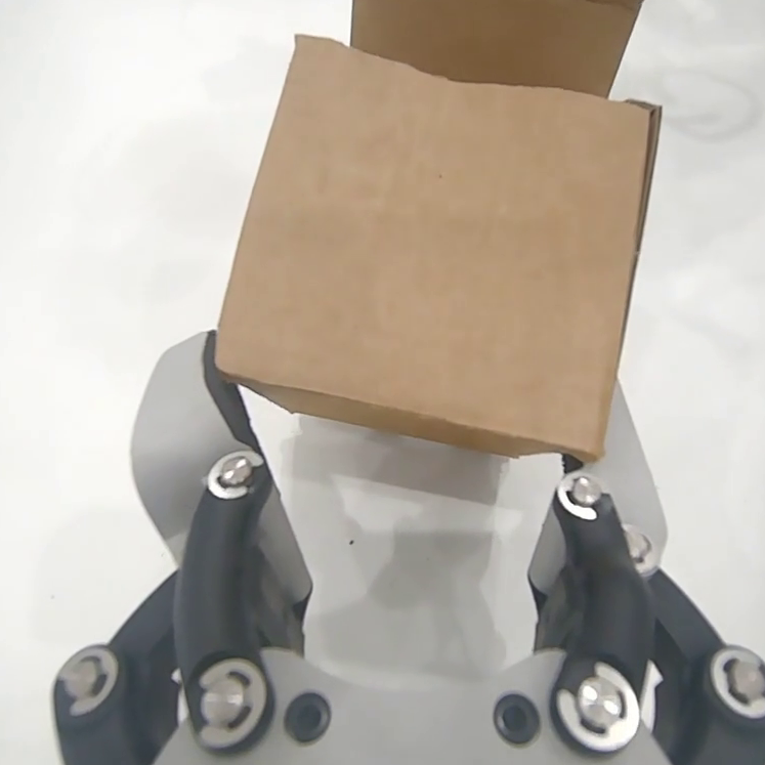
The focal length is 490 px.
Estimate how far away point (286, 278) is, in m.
0.095
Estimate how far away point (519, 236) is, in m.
0.098
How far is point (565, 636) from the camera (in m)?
0.072
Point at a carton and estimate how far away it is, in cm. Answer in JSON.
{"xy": [438, 255], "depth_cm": 9.7}
